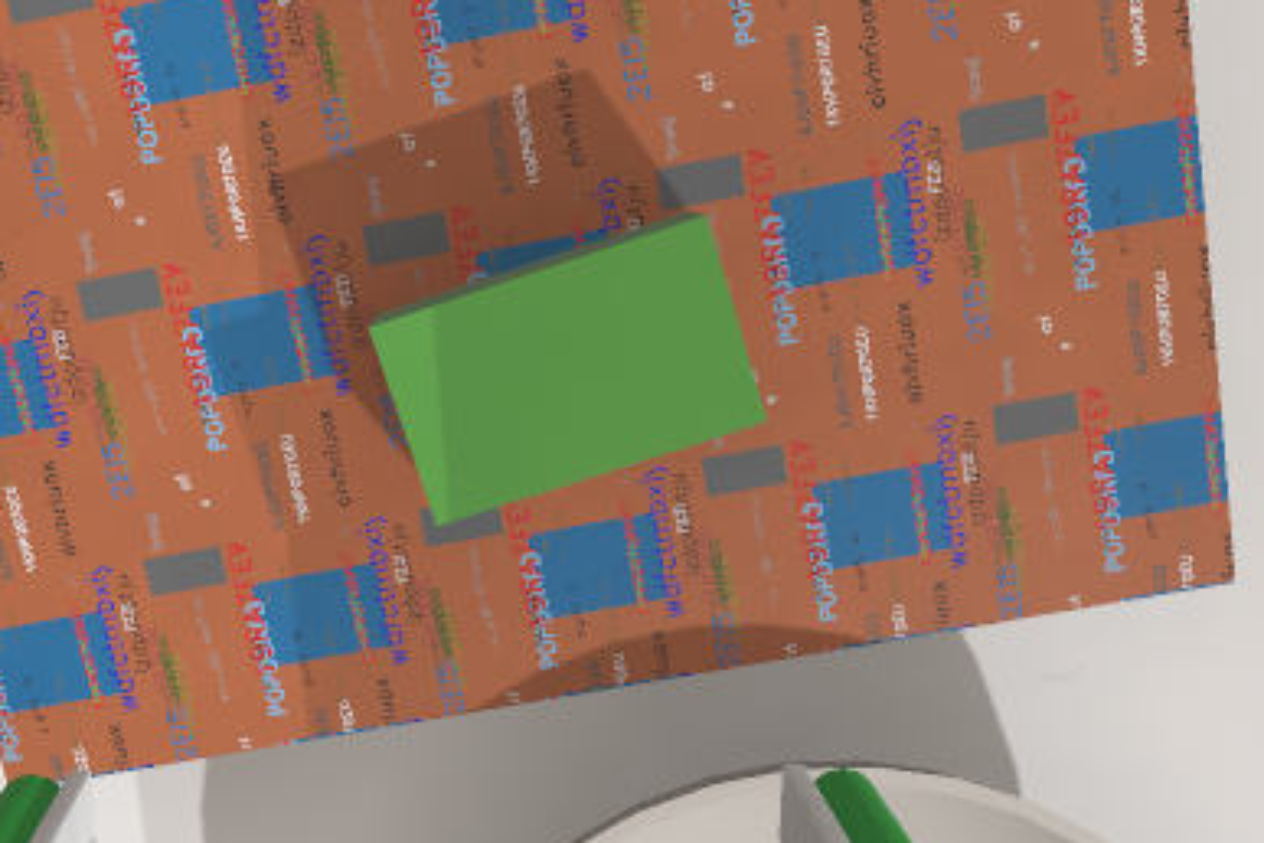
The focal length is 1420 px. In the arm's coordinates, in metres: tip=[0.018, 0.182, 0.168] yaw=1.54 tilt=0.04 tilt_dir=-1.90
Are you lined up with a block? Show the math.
Block: at (569, 367)
Spot straight below the gripper: (454, 560)
Error right in the image ≈ 0.019 m
Error up in the image ≈ 0.039 m
Image right, in the arm's axes = (cos(yaw), sin(yaw)) = (cos(1.54), sin(1.54)) = (0.031, 1.000)
Image up, in the arm's axes = (-sin(yaw), cos(yaw)) = (-1.000, 0.031)
Move = error right × image right + error up × image up = 0.019 × (0.031, 1.000) + 0.039 × (-1.000, 0.031) = (-0.038, 0.020) m
Target = tip + move = (0.018, 0.182) + (-0.038, 0.020) = (-0.020, 0.202) m
Distance to move = √((-0.038)² + 0.020²) = 0.043 m
Lined up (within 0.02 m)? 0.043 ≥ 0.02, so no
